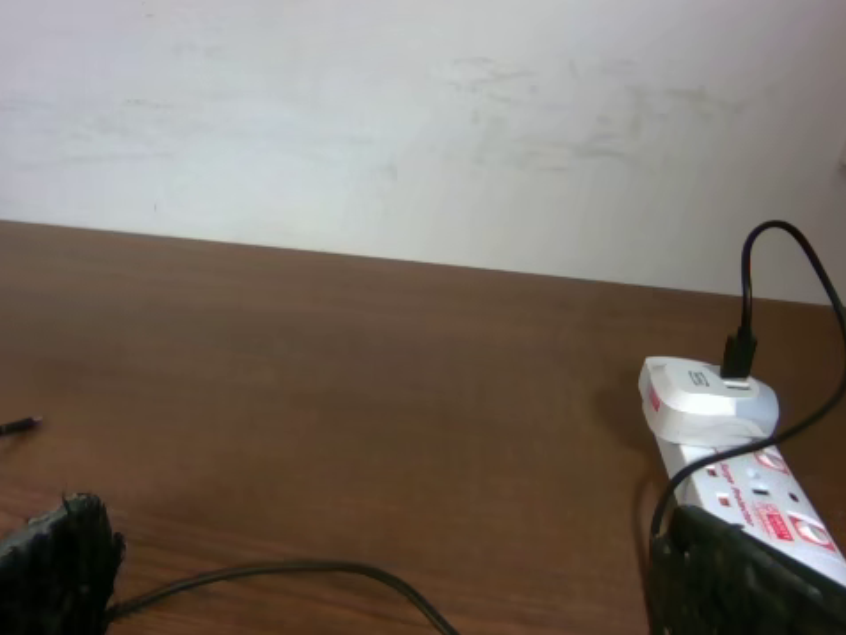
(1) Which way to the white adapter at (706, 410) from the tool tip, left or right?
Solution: To bring the tool in line with the white adapter at (706, 410), nudge it right.
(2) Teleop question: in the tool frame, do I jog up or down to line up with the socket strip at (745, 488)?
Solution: In the gripper's own frame, pointing straight at the socket strip at (745, 488) requires the gripper to move down.
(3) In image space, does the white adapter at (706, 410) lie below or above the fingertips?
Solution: The white adapter at (706, 410) appears above the fingertips in the frame.
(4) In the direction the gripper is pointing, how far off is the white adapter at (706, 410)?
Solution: The approach-axis offset between the TCP and the white adapter at (706, 410) is 20.9 cm.
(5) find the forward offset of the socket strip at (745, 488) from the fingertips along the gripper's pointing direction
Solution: To be level with the socket strip at (745, 488), the gripper must still advance 17.4 cm.
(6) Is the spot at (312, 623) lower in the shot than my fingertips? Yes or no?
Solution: Yes.
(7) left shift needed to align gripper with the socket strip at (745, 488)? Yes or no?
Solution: No
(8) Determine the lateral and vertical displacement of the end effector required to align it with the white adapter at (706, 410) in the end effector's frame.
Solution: In the tool frame, pointing the fingers straight at the white adapter at (706, 410) calls for a shift of 18.1 cm to the right and 11.6 cm down.
